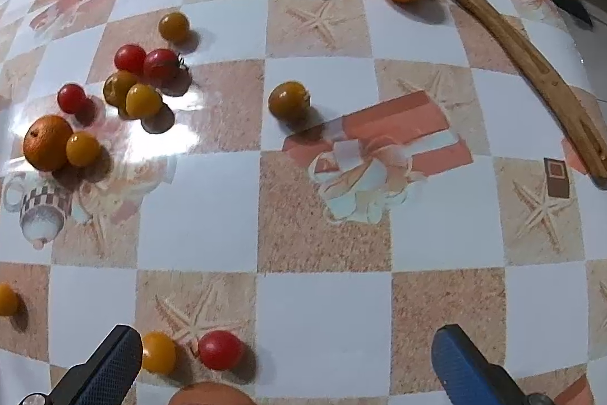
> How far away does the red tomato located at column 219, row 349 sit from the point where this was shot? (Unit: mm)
Approximately 147 millimeters
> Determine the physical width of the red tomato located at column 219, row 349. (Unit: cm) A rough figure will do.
Approximately 2 centimeters
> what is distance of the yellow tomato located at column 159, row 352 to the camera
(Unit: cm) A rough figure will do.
Approximately 15 centimeters
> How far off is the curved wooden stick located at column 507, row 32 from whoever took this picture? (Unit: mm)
Approximately 174 millimeters
